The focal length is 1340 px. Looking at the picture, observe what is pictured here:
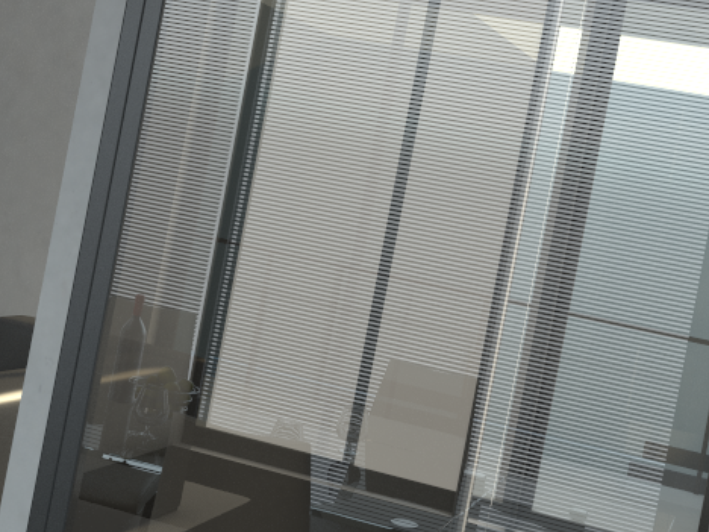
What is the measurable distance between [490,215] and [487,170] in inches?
2.5

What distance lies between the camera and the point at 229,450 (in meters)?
1.95

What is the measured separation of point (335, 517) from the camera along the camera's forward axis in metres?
1.90

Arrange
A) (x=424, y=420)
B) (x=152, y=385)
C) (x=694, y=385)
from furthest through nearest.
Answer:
1. (x=152, y=385)
2. (x=424, y=420)
3. (x=694, y=385)

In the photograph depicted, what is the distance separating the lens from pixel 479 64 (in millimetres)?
1830

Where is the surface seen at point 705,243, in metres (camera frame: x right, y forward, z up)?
(0.46, 1.74, 0.03)

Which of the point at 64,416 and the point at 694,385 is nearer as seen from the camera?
the point at 694,385

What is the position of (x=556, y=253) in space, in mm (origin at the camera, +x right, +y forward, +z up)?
(272, 1800, 16)

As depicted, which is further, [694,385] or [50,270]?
[50,270]

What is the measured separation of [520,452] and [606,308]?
0.74 ft

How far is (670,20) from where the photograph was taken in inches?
68.9

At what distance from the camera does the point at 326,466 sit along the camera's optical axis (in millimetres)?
1904

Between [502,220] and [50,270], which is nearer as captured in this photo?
[502,220]

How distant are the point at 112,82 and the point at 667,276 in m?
0.86

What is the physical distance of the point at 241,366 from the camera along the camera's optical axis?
1.94 meters

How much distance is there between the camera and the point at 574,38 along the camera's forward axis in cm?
179

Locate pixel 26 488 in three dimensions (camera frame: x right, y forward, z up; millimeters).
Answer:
(-487, 2046, -330)

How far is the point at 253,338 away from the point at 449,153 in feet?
1.27

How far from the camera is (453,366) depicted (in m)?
1.85

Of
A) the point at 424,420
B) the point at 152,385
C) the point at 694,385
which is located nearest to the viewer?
the point at 694,385

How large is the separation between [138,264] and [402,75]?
483mm

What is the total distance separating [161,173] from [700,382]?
822mm

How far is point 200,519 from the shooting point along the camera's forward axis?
77.4 inches
